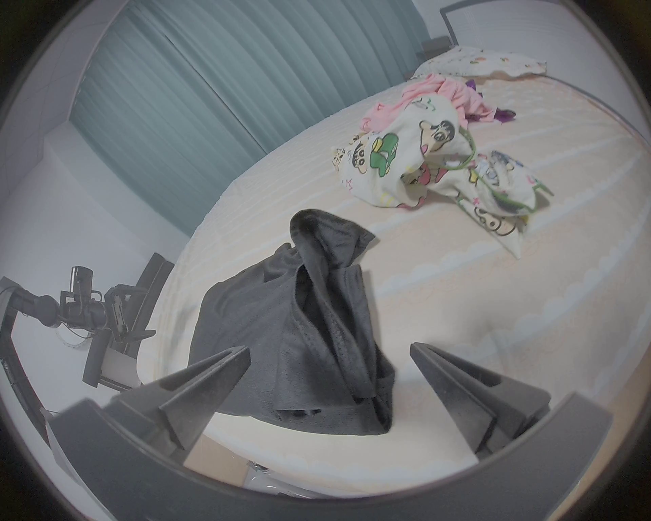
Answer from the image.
The point at x=224, y=163 lies at roughly 138 cm from the camera.
The camera depth at the point at x=174, y=314 is 40 cm.
The point at x=169, y=334 appears at a camera distance of 36 cm.
As far as I can tell, the point at x=374, y=239 is 20 cm from the camera.
The vector from the point at x=224, y=163 to the point at x=169, y=334 has a length of 160 cm.
Comparing how far the point at x=353, y=281 and the point at x=270, y=185 are from the camera, the nearer is the point at x=353, y=281.
The estimated distance from the point at x=374, y=239 to the point at x=353, y=281 is 7 cm.
A string stretched from the point at x=270, y=185 to the point at x=189, y=195 would measure 174 cm.
